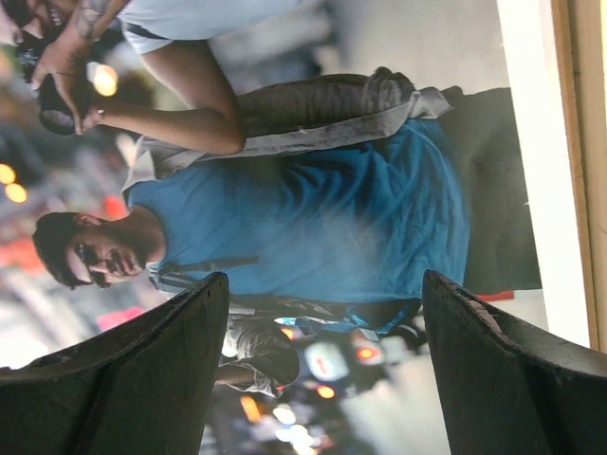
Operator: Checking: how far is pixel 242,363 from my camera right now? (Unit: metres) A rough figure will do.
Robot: 0.21 metres
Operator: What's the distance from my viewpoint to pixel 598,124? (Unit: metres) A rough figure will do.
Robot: 0.13 metres
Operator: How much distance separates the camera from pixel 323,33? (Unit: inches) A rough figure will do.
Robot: 6 inches
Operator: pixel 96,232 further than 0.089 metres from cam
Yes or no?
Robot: yes
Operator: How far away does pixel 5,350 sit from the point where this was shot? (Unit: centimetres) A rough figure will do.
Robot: 22 centimetres
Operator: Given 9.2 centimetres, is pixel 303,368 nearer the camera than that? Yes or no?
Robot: no
